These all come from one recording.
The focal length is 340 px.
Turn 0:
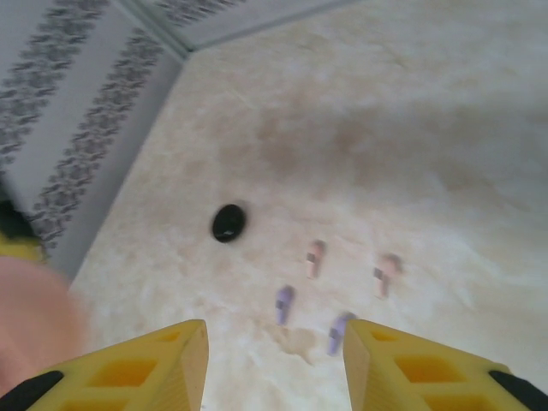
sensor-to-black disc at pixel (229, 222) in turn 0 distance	40 centimetres.
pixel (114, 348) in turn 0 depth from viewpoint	7 centimetres.
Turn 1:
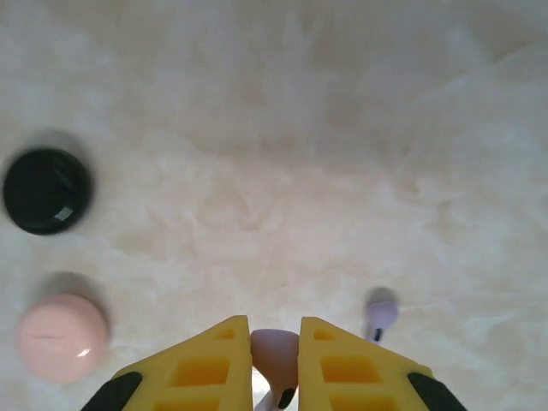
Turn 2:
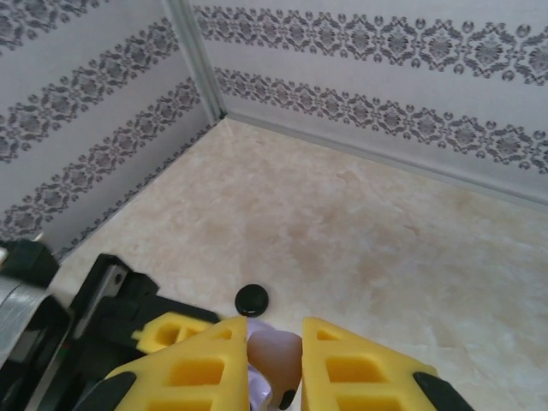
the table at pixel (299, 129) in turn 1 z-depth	18 centimetres.
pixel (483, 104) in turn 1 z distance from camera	17 centimetres.
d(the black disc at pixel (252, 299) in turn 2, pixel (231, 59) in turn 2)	52 centimetres.
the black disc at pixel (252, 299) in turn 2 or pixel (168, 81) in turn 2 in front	The black disc at pixel (252, 299) in turn 2.
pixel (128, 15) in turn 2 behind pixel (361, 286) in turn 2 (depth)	16 centimetres.
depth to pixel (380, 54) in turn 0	39 centimetres.
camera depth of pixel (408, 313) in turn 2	44 centimetres.
